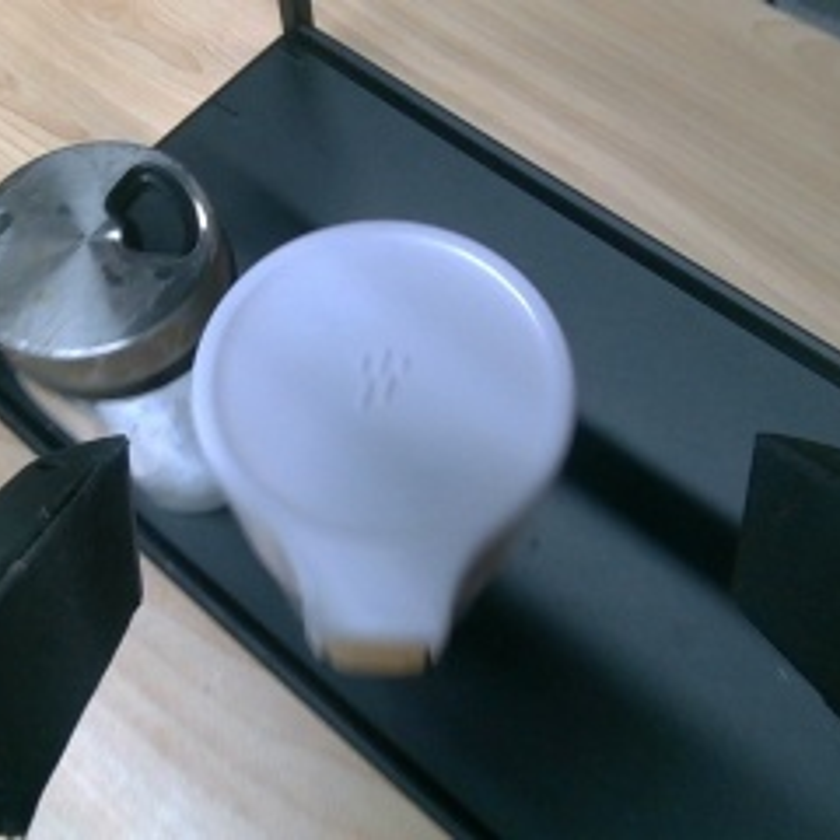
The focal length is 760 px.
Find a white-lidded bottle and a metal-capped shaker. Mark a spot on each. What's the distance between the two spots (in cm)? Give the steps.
White-lidded bottle: at (386, 418), depth: about 11.6 cm
Metal-capped shaker: at (92, 260), depth: about 15.5 cm
Offset across the image: about 6.7 cm
Depth offset = 15.5 - 11.6 = 3.9 cm
Distance = sqrt(offset across the image^2 + depth offset^2) = sqrt(6.7^2 + 3.9^2) = 7.8 cm
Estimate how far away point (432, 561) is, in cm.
10.6
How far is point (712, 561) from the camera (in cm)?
23.4
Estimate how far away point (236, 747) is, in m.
0.23
